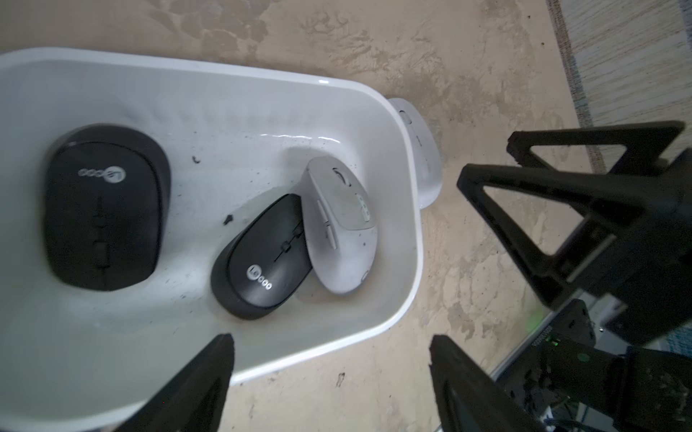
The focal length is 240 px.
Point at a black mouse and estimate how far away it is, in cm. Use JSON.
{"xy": [109, 170], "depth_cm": 13.8}
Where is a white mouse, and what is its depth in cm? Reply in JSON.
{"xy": [337, 215], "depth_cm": 17.0}
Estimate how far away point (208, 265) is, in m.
0.18
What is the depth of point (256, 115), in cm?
18.0
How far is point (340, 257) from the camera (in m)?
0.17
